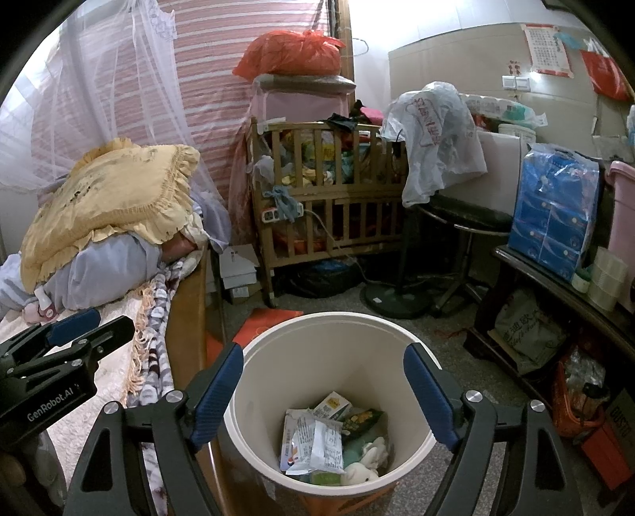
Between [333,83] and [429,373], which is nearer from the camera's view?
[429,373]

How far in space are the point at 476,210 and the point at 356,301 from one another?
0.70 m

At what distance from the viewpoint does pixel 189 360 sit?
0.29 meters

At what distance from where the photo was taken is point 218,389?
86 mm

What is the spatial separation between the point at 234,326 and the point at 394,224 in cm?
92.7

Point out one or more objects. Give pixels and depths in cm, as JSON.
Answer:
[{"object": "round cream plastic bin", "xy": [278, 365], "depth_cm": 35.9}]

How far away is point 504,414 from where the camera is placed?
61 millimetres

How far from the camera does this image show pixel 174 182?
508 millimetres

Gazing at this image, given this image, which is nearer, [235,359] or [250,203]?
[235,359]

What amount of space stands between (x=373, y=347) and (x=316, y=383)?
0.13 m

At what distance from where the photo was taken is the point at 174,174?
513 mm

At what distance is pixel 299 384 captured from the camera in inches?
15.84

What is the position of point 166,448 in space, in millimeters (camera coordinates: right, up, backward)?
(-46, -50, -49)

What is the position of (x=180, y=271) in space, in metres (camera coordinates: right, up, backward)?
(-0.306, 0.021, -0.478)

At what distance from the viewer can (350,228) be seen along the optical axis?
1147 mm

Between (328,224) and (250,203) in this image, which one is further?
(250,203)

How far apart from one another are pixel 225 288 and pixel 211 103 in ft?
3.92

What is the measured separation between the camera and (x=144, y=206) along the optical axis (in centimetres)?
40.9
